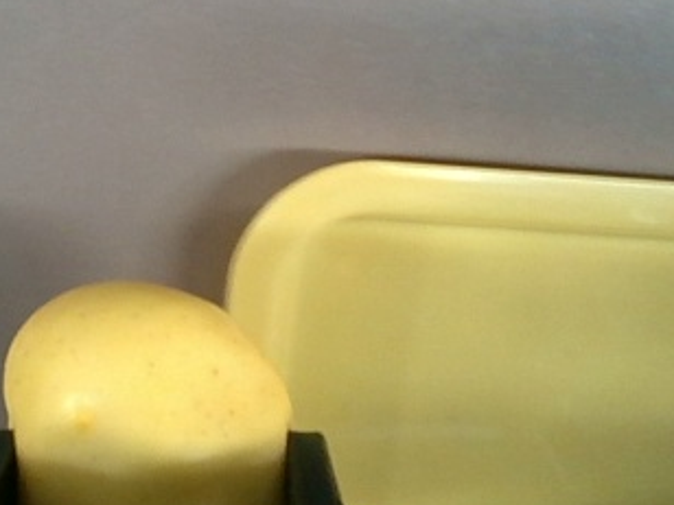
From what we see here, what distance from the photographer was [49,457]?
132 millimetres

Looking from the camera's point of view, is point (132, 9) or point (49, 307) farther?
point (132, 9)

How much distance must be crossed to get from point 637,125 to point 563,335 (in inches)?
2.63

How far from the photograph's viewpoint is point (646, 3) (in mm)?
249

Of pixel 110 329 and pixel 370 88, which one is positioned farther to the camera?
pixel 370 88

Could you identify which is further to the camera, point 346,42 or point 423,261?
point 423,261

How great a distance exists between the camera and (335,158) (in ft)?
0.813

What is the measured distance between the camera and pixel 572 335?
27.6cm

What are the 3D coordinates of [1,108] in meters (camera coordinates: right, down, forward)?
(-0.094, -0.040, 0.224)

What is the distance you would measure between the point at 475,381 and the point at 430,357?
0.057 feet

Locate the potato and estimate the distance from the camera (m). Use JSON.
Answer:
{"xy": [147, 457], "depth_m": 0.130}

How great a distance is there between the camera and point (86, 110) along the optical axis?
229mm

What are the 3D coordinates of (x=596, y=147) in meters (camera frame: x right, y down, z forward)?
(0.075, -0.031, 0.261)

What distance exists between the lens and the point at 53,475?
0.132m

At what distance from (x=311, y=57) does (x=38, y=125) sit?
79mm

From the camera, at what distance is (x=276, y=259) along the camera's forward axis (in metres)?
0.246

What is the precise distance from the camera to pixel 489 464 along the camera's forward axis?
28.5 centimetres
